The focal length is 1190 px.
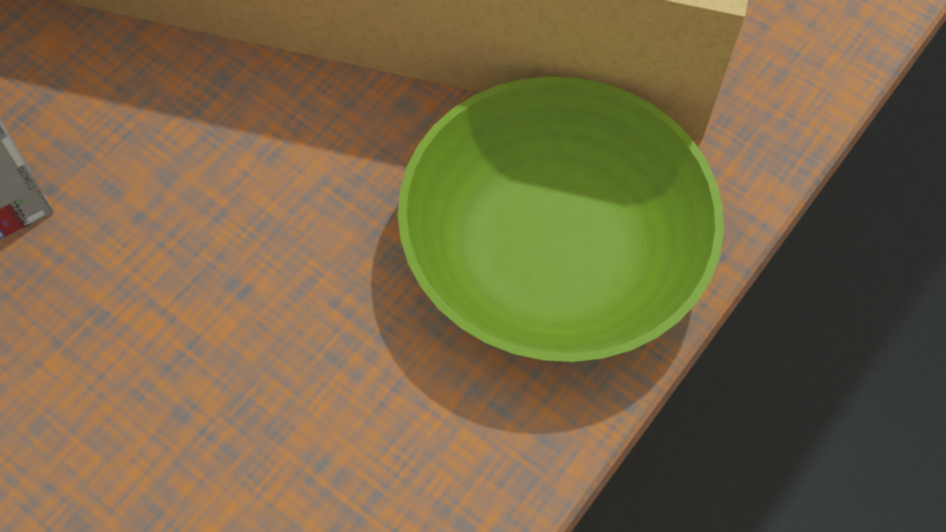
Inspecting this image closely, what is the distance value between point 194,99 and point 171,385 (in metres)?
0.119

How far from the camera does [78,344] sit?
41.6 centimetres

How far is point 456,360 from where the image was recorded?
416 millimetres

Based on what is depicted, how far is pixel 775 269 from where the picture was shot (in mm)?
1286

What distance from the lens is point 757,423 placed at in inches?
47.53

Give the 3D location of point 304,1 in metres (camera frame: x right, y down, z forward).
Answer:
(-0.063, -0.099, 0.443)

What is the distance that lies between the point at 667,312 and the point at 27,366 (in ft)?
0.727

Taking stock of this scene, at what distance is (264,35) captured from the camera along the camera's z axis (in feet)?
1.540

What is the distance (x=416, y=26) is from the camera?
0.440 metres

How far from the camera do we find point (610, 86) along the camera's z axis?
43.6cm

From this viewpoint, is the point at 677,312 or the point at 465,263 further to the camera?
the point at 465,263

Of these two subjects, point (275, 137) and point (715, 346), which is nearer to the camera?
point (275, 137)

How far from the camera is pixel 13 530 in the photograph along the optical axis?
1.269 ft

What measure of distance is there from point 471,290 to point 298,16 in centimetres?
12.8

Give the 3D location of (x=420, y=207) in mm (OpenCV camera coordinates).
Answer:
(-19, -21, 421)

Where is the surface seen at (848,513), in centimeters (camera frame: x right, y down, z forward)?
(37.0, 24.4, 116.7)

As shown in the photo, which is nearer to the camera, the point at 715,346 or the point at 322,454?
the point at 322,454

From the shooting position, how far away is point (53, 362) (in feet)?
1.356

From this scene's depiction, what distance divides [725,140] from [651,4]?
0.269ft

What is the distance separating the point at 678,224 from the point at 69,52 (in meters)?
0.249

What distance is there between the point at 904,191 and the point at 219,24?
1.043 m

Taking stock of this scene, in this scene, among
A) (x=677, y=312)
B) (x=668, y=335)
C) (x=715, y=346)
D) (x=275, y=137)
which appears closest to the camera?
(x=677, y=312)

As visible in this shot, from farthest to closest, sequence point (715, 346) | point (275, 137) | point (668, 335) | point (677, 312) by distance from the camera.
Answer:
point (715, 346)
point (275, 137)
point (668, 335)
point (677, 312)
